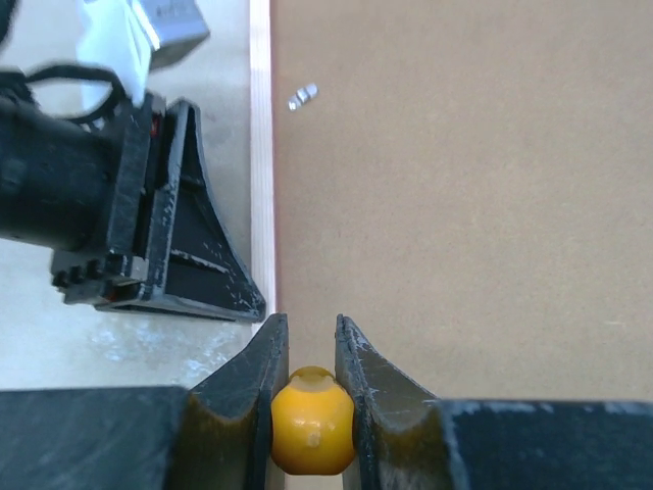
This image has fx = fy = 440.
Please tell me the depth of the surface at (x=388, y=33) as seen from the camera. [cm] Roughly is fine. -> Roughly 31 centimeters.
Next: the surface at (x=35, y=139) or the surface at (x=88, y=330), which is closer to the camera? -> The surface at (x=35, y=139).
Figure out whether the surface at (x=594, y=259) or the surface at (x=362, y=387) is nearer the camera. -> The surface at (x=362, y=387).
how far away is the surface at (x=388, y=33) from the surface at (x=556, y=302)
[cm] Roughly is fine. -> Roughly 21 centimeters.
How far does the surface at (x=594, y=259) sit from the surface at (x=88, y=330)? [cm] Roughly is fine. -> Roughly 32 centimeters.
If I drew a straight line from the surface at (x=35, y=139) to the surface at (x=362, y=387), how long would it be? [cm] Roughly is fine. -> Roughly 16 centimeters.
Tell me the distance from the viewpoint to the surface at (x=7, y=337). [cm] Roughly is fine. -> Roughly 28 centimeters.
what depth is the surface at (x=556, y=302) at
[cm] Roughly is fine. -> Roughly 26 centimeters.
